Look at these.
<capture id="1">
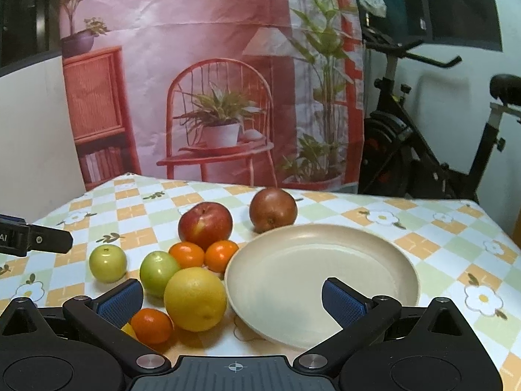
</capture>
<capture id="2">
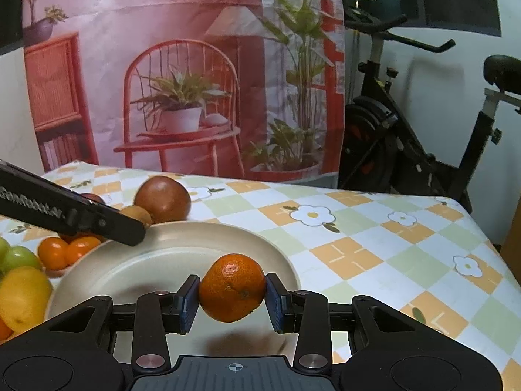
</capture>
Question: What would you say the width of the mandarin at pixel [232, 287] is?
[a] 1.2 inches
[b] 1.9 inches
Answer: a

